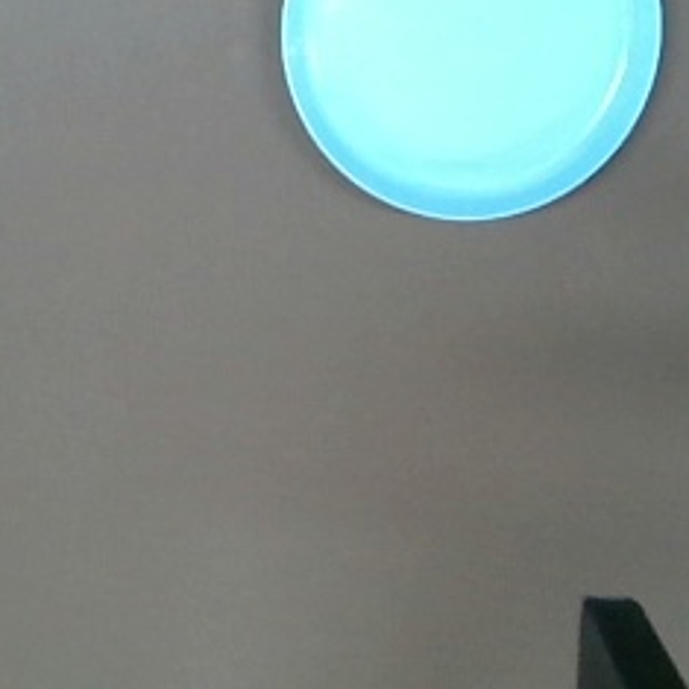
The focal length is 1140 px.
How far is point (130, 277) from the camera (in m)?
0.620
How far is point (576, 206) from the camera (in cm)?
59.0
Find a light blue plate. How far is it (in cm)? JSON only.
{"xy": [470, 30], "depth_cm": 57.2}
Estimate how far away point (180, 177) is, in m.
0.607
